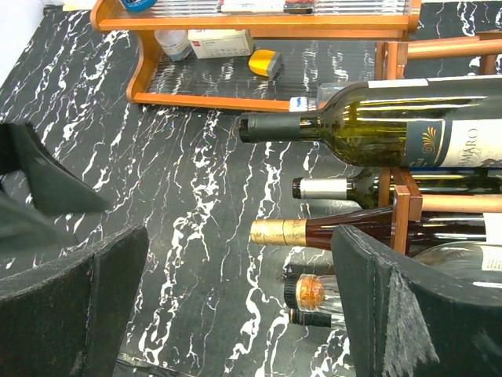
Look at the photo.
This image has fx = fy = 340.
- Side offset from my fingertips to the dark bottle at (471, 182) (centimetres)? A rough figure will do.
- 19 centimetres right
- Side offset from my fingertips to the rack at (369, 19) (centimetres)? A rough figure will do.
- 15 centimetres right
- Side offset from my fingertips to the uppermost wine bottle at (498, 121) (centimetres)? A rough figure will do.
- 19 centimetres right
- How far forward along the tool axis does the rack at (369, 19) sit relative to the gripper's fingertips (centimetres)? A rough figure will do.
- ~36 centimetres
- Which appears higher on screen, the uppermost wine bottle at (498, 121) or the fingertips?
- the uppermost wine bottle at (498, 121)
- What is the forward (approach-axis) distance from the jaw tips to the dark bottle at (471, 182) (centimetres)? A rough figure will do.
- ~11 centimetres
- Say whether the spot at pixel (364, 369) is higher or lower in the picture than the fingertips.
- lower
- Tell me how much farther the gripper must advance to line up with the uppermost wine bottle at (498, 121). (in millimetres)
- ~115 millimetres
